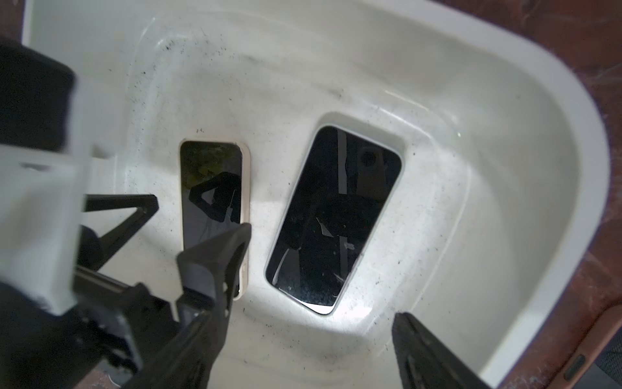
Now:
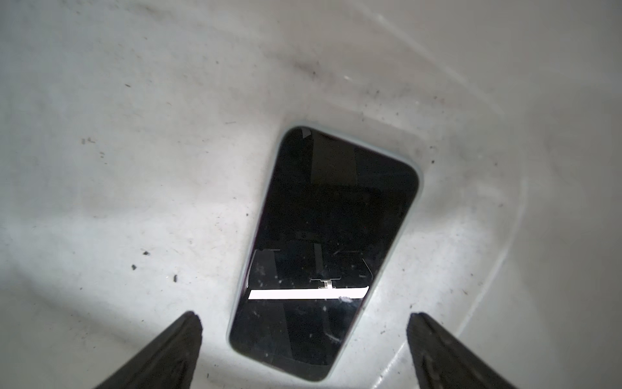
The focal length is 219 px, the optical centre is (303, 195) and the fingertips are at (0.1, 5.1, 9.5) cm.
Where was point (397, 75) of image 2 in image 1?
[389, 99]
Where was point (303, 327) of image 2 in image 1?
[317, 266]
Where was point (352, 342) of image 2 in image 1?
[354, 289]
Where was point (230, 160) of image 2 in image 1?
[283, 147]
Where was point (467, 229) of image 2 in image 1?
[439, 203]
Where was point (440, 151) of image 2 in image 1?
[418, 147]
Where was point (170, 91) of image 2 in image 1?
[254, 103]
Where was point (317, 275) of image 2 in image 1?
[331, 234]
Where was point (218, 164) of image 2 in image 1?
[275, 148]
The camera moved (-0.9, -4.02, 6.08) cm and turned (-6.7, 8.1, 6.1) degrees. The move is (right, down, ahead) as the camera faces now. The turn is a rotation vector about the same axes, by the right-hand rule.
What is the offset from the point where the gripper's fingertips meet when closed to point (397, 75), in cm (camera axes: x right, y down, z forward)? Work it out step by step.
Match in image 1: (389, 99)
Lens distortion: small
Corrected for the turn = (389, 99) rotated by (6.7, -8.1, -6.1) degrees = (347, 64)
Parallax in x = 347 - 397 = -50 px
Pixels from centre = 347 - 303 = 44 px
Depth = (focal length * move right - pixels from centre * move ahead) / parallax = (219 * (-0.9) - 44 * 6.08) / (-50) = (-197.1 - 267.52) / (-50) = -464.62 / (-50) = 9.3 cm
Right of the camera ~ 4.0 cm
Down from the camera ~ -4.8 cm
Offset = (right, down, depth) - fingertips = (4.0, -4.8, 9.3) - (0.1, 5.1, 9.5) = (3.9, -9.9, -0.2) cm
If I closed now, would that point be between the fingertips? no
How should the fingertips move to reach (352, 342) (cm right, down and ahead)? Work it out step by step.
Match in image 1: (354, 289)
Lens distortion: small
Corrected for the turn = (354, 289) rotated by (6.7, -8.1, -6.1) degrees = (329, 254)
Parallax in y = 254 - 342 = -88 px
Pixels from centre = 254 - 195 = 59 px
Depth = (focal length * move down - pixels from centre * move ahead) / parallax = (219 * (-4.02) - 59 * 6.08) / (-88) = (-880.38 - 358.72) / (-88) = -1239.1 / (-88) = 14.1 cm
Right of the camera ~ 3.2 cm
Down from the camera ~ 8.8 cm
Offset = (right, down, depth) - fingertips = (3.2, 8.8, 14.1) - (0.1, 5.1, 9.5) = (3.1, 3.7, 4.6) cm
If I closed now, would that point be between the fingertips? no
